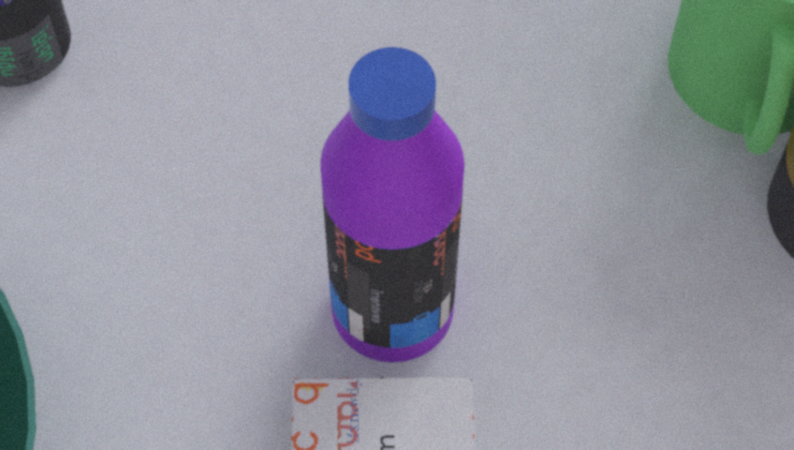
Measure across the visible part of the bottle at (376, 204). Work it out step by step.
True size ≈ 5.1 cm
Edges: (323, 204), (462, 204)
Size in the image = 462 − 323 = 139 px
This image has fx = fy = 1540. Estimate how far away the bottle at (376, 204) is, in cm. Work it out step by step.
Distance from the camera = focal length × true size ÷ size in the image = 1540 × 5.1 ÷ 139 = 56.5 cm
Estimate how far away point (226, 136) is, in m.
0.715
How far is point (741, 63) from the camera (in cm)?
67.3
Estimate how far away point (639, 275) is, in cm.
68.0
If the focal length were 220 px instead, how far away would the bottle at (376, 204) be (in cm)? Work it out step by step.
Distance from the camera = focal length × true size ÷ size in the image = 220 × 5.1 ÷ 139 = 8.1 cm
